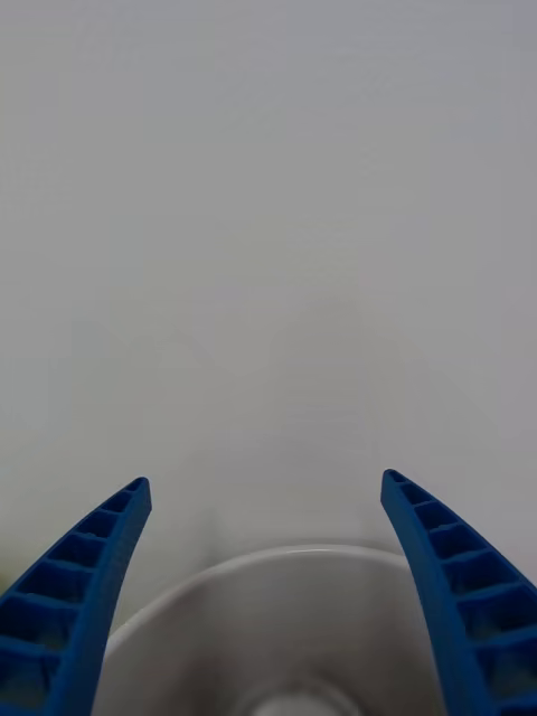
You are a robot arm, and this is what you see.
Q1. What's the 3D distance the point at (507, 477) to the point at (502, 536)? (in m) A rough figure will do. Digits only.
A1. 0.03

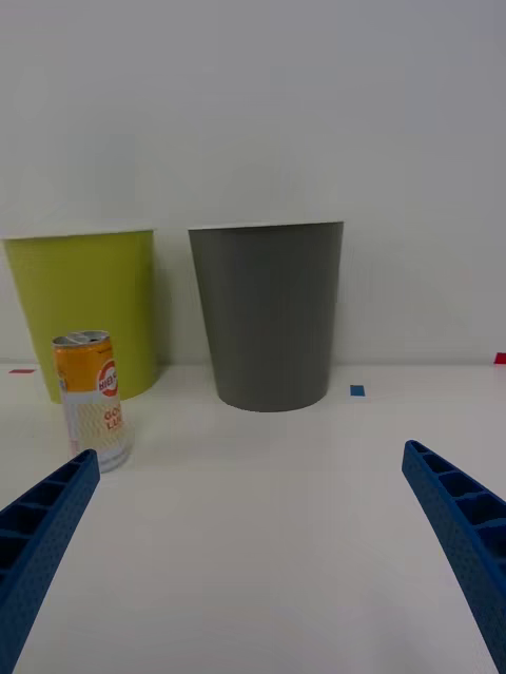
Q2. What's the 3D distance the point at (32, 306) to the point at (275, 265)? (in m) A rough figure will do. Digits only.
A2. 0.32

